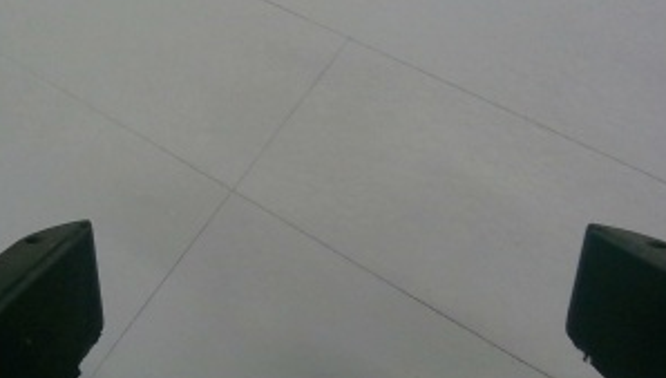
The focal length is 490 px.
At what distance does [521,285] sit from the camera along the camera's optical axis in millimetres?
182

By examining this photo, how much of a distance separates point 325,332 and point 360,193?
0.057 meters

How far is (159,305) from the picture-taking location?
175 mm

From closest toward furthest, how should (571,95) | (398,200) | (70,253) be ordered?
(70,253)
(398,200)
(571,95)

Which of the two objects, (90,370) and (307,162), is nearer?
(90,370)

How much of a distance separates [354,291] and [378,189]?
0.143ft

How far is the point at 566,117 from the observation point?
0.707 ft

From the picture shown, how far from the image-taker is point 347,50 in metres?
0.229

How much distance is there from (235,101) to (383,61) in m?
0.069

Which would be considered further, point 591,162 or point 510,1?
point 510,1

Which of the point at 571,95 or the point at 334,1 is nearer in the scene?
the point at 571,95

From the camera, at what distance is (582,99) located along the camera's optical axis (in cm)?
22.0

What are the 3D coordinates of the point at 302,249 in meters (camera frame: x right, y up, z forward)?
(-0.012, -0.023, 0.186)

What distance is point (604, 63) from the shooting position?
228 millimetres

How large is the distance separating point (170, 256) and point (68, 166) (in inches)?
2.53

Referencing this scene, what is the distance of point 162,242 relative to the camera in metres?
0.185

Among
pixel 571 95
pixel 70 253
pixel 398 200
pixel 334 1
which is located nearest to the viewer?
pixel 70 253

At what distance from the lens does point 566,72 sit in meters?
0.226

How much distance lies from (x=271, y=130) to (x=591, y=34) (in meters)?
0.153

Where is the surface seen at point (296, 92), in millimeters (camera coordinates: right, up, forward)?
(-17, 43, 218)

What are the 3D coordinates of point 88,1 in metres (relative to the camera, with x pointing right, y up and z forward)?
(-0.125, 0.096, 0.240)

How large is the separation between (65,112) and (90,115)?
1.2cm

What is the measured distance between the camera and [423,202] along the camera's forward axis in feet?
0.643
